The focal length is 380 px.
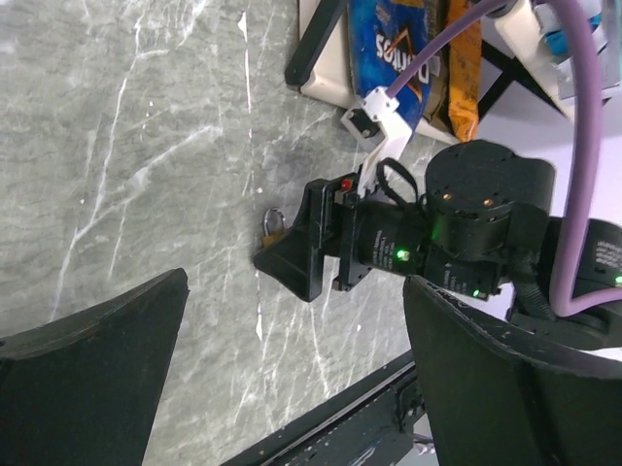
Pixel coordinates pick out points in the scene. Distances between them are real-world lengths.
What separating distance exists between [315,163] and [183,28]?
19.5cm

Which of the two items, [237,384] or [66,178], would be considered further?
[237,384]

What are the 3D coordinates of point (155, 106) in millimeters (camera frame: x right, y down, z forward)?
(-124, -104, 303)

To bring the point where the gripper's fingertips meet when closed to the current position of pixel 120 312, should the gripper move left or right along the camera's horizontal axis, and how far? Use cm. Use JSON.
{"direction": "left", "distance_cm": 4.3}

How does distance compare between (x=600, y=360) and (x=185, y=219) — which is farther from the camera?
(x=185, y=219)

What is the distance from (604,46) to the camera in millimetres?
334

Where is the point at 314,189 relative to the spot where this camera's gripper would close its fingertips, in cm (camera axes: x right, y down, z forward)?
(0.9, -5.2, 13.4)

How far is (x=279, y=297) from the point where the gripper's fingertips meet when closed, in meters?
0.263

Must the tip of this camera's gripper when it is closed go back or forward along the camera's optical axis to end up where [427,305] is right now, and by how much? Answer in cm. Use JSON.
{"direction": "back", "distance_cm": 3.1}

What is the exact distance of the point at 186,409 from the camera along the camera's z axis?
32.4 cm

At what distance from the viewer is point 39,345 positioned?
7.6 centimetres

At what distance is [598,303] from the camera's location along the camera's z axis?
0.739 ft

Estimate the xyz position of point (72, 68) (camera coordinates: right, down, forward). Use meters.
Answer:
(-0.164, -0.115, 0.259)

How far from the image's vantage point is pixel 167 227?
0.312m

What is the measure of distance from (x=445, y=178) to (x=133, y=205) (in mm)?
226

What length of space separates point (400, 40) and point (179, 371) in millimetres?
453

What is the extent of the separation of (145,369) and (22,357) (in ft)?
0.164

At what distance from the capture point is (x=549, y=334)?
24.0 centimetres

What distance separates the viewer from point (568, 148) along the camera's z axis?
28.49 inches

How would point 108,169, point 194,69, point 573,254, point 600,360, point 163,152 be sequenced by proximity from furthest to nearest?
1. point 194,69
2. point 163,152
3. point 108,169
4. point 573,254
5. point 600,360

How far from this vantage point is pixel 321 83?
417 mm

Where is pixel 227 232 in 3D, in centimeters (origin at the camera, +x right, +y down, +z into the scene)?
(-7.7, -0.3, 35.7)

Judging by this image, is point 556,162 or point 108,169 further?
point 556,162

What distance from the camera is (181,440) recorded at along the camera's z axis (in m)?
0.320

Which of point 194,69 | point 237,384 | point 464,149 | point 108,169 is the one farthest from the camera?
point 237,384

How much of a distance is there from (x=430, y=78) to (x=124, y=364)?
1.797 ft

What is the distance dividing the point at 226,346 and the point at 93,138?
208 mm
